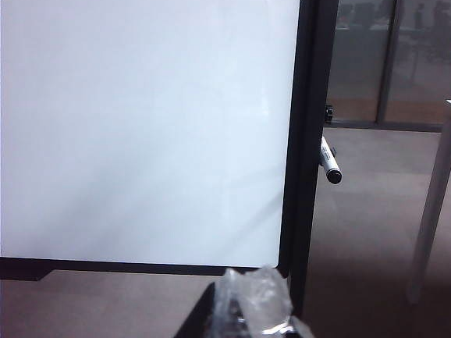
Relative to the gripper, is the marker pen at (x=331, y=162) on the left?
Nope
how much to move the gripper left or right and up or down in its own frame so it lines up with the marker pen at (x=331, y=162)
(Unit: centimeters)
8.9 cm to the right, 13.7 cm down
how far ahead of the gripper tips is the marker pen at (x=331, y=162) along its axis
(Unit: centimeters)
26.8 cm
